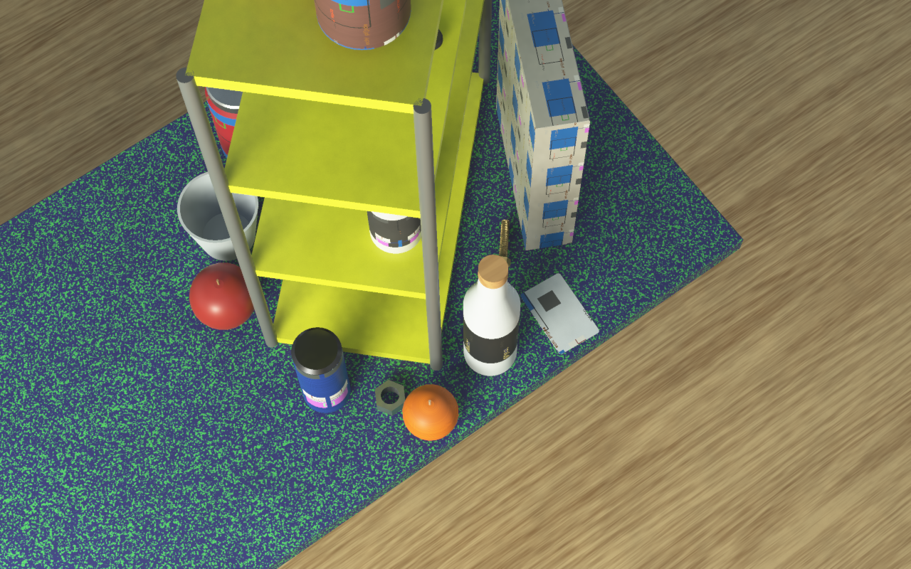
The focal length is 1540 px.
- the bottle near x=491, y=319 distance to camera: 1.6 meters
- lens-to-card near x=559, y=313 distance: 1.8 meters
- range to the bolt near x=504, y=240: 1.8 meters
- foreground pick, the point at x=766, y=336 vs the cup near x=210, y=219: the cup near x=210, y=219
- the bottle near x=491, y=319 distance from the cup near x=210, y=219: 0.4 meters
